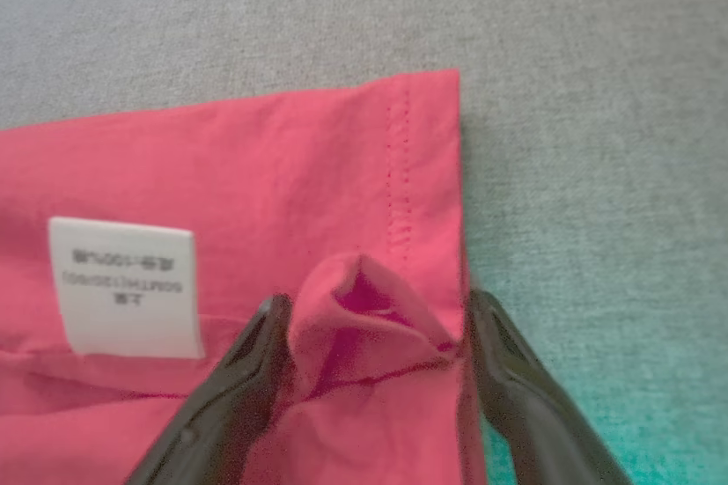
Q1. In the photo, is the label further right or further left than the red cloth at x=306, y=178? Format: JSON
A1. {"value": "left"}

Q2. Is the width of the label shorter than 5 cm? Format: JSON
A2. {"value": true}

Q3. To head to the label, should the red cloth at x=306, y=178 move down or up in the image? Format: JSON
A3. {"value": "down"}

